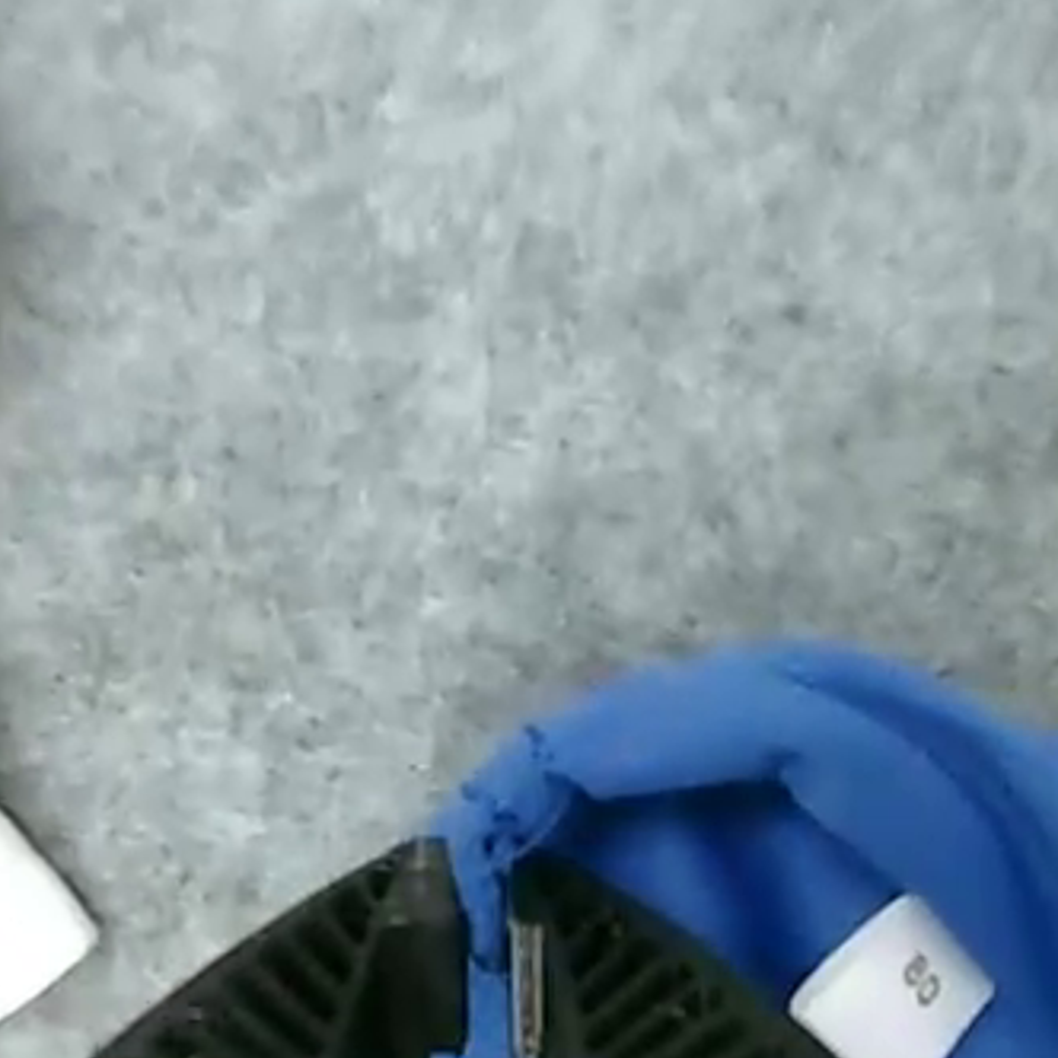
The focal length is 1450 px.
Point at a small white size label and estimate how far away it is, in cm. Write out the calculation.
Pixel: (900, 995)
Opposite edges: (844, 944), (952, 1052)
Size in the image = √((952 − 844)² + (1052 − 944)²) = 153 px
Physical size ≈ 1.4 cm
Distance = focal length × physical size ÷ size in the image = 1450 × 1.4 ÷ 153 = 13.3 cm
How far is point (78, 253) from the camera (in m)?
0.130
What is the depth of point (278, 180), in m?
0.128
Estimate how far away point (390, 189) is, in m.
0.128
